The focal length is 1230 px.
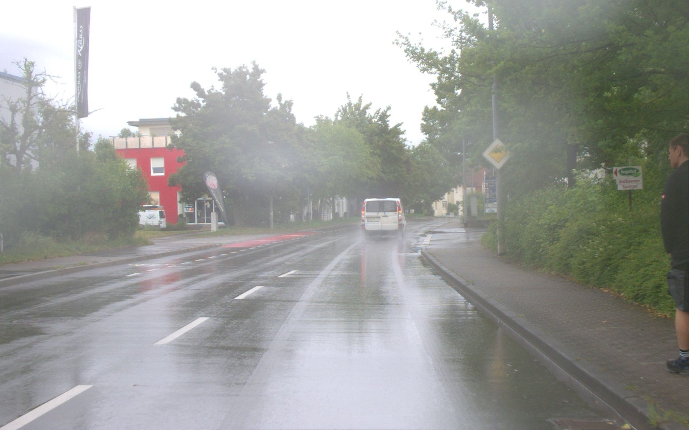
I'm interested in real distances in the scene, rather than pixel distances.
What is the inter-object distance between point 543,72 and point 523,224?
10.2 metres

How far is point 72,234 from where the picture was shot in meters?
37.7

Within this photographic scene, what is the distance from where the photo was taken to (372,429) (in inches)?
330

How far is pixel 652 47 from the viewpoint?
19.5 metres

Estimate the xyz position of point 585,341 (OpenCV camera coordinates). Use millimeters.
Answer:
(2428, 1294, 12250)

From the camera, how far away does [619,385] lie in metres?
9.30

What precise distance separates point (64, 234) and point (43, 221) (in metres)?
3.28

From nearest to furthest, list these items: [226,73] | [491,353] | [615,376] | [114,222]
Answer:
[615,376], [491,353], [114,222], [226,73]

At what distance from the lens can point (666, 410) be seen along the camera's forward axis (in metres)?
8.16

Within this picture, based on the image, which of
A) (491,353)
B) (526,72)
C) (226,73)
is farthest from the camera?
(226,73)

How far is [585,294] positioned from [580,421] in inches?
401

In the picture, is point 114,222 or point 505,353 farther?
point 114,222

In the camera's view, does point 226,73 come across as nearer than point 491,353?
No

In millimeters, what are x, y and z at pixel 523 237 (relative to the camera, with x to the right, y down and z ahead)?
(4236, 611, 28748)

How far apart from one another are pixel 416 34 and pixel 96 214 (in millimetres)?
11584

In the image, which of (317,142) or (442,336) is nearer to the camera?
(442,336)

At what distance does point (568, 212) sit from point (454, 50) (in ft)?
34.0

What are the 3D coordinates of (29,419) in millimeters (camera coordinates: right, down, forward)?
(-2127, 1414, 8362)

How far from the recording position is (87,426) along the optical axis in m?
8.36

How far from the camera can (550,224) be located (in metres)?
25.5

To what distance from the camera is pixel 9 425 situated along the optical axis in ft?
27.2

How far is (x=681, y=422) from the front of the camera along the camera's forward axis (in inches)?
302

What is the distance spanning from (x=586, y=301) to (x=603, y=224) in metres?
4.46
